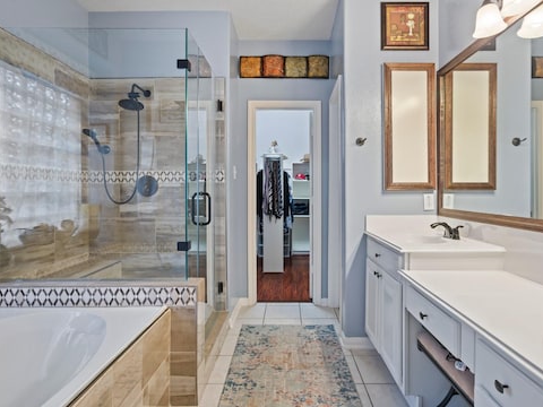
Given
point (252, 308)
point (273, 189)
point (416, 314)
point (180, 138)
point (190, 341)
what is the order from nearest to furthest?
point (416, 314)
point (190, 341)
point (180, 138)
point (252, 308)
point (273, 189)

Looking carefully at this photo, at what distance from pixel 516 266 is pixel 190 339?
1.70 metres

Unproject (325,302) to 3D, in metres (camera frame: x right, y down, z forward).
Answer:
(0.56, 1.02, 3.34)

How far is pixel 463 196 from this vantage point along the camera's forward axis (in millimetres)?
2115

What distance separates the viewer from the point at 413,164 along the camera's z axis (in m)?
2.40

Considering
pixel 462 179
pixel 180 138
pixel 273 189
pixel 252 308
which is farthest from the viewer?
pixel 273 189

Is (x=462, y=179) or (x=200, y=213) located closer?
(x=462, y=179)

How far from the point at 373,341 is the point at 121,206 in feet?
7.07

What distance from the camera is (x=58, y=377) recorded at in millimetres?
1487

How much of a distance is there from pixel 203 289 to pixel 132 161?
4.30ft

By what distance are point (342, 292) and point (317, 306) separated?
876 millimetres

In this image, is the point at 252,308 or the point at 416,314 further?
the point at 252,308

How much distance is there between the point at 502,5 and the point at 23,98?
286cm

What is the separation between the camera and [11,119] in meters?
2.07

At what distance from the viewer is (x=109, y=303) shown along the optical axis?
1.79 meters

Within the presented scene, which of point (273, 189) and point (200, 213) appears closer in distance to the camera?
point (200, 213)

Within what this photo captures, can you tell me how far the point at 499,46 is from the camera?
173 cm

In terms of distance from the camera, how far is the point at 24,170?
2.18 metres

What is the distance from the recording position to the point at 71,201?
258 cm

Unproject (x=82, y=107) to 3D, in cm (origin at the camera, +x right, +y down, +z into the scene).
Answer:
(-149, -76, 266)

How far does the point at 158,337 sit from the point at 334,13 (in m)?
2.84

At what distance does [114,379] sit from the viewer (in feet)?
3.99

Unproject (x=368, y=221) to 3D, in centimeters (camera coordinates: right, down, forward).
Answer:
(73, 13, 241)
